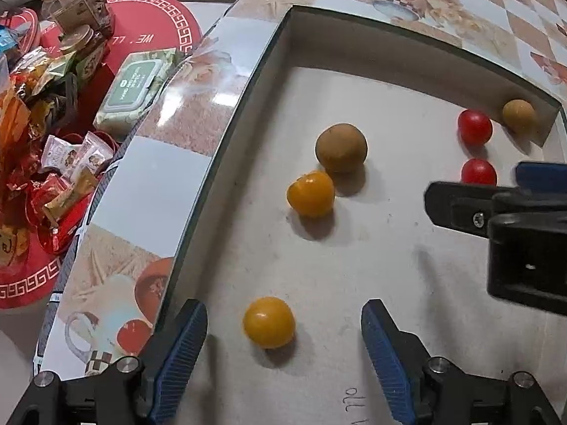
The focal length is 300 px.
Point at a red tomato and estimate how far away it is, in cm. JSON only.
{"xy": [478, 172], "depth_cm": 13.3}
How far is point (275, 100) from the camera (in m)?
0.17
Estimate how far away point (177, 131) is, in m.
0.17
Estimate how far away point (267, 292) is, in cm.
13.8
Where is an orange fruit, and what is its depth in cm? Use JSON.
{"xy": [311, 193], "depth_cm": 13.3}
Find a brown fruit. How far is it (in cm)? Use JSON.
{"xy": [340, 141], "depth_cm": 13.7}
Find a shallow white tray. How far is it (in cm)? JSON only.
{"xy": [379, 37], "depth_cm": 16.1}
